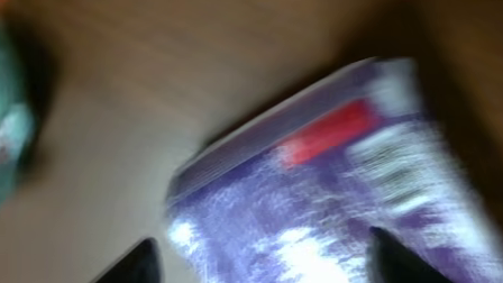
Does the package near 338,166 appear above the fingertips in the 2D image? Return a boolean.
True.
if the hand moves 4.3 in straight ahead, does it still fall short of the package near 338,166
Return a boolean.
False
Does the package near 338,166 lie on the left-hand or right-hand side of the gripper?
Right.
